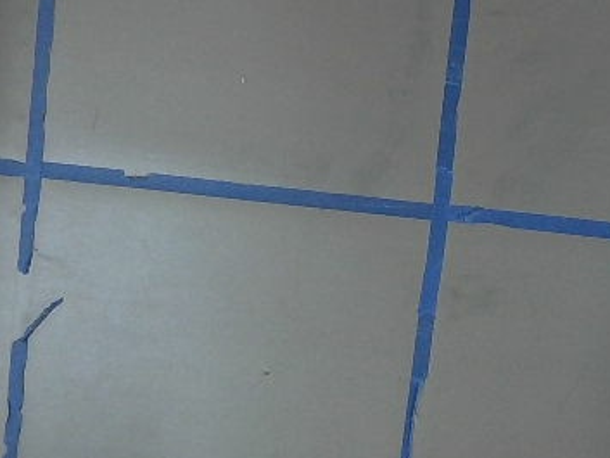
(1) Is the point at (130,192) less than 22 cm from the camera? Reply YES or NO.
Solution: NO
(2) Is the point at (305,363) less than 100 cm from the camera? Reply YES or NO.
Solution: YES
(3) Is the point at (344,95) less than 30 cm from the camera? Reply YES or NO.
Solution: NO
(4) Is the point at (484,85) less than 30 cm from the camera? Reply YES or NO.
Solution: NO
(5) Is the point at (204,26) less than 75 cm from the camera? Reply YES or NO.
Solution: YES
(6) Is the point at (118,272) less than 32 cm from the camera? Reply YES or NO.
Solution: NO
